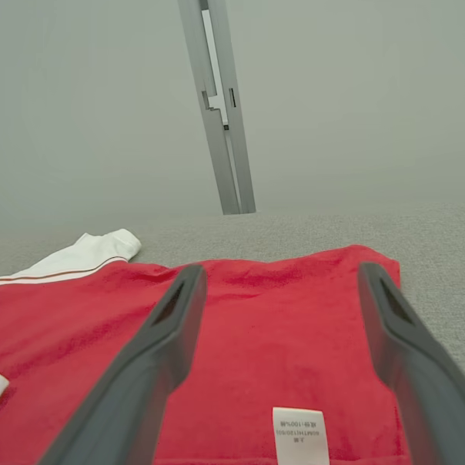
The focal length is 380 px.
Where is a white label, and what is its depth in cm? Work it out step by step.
Position in the image: (300, 444)
Endpoints: (275, 440), (326, 434)
Size in pixels = sqrt((326 - 275)^2 + (440 - 434)^2) = 51 px
True size ≈ 2.6 cm
Distance = focal length * true size / size in pixels = 380 * 2.6 / 51 = 19.4 cm
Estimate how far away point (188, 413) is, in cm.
24.1
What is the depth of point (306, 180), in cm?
80.3
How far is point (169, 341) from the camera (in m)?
0.079
